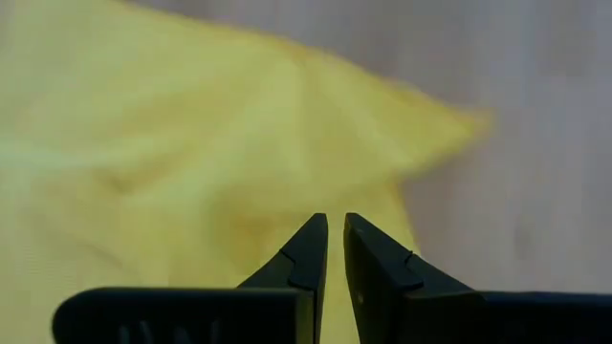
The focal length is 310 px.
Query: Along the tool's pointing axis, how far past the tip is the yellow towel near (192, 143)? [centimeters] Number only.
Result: 11.4
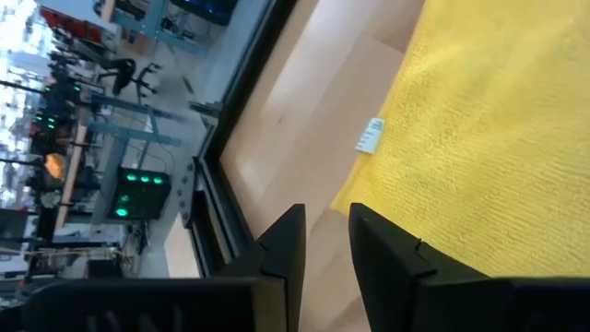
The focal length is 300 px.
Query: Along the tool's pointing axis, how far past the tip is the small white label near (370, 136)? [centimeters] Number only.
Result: 7.0
